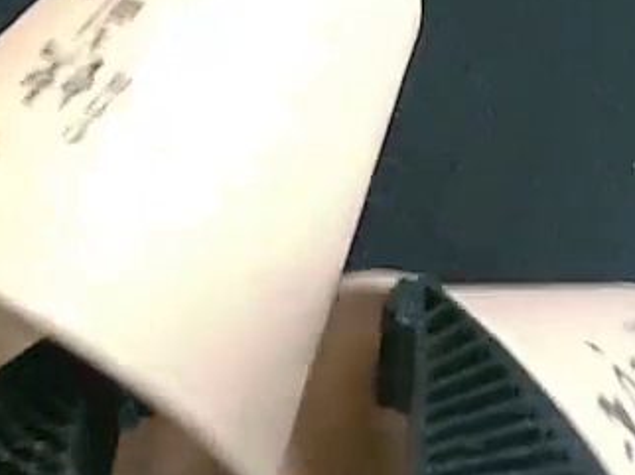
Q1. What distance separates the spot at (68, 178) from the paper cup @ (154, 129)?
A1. about 1.4 centimetres

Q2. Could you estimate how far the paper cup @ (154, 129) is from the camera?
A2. about 10.7 centimetres

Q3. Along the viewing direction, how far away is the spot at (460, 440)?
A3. about 10.3 centimetres

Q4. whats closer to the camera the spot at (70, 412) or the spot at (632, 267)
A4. the spot at (70, 412)

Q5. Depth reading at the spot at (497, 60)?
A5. about 24.5 centimetres

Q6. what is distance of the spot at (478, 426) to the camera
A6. about 10.5 centimetres

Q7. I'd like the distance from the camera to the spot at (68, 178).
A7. about 9.8 centimetres

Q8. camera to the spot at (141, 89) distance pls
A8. about 10.8 centimetres

